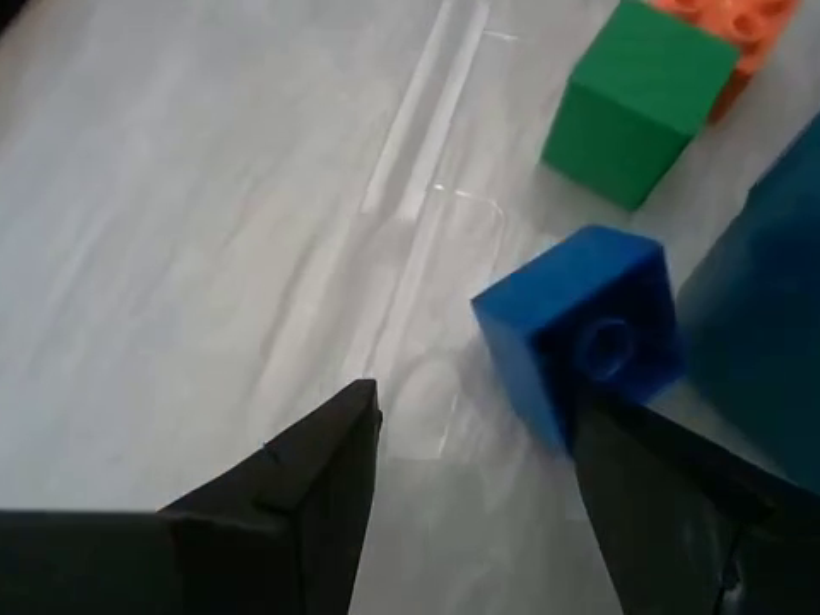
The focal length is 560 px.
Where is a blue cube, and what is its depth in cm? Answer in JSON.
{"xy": [578, 315], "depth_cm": 9.9}
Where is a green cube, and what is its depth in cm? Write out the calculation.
Pixel: (653, 69)
Endpoints: (574, 69), (694, 135)
Apparent span = √((694 − 574)² + (135 − 69)²) = 137 px
Actual span ≈ 3.0 cm
Depth = focal length × actual span / apparent span = 560 × 3.0 / 137 = 12.3 cm
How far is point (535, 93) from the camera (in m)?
0.162
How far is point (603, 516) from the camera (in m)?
0.088
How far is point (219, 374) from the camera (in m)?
0.131
